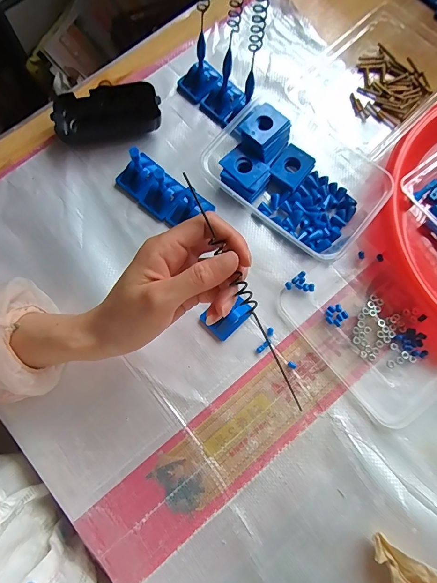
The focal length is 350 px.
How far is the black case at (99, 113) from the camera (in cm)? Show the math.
Edge pixels: (50, 118), (160, 102)
Actual size ~ 12.0 cm
Size in the image = sqrt((160 - 50)**2 + (118 - 102)**2) = 111 px
Depth = focal length * actual size / size in the image = 350 * 12.0 / 111 = 37.8 cm
